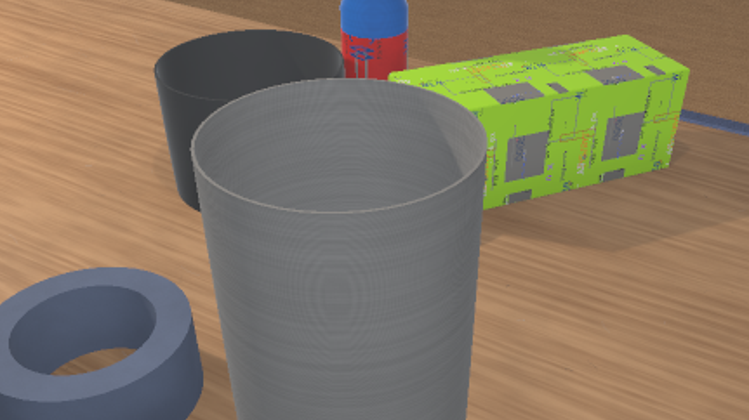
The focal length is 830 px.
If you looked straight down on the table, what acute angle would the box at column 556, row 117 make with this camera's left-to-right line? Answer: 22°.
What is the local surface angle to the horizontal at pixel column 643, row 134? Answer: 90°.
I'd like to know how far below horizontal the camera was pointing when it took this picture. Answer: 32°.
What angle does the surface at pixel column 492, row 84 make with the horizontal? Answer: 0°.
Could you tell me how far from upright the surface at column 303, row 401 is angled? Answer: 0°.
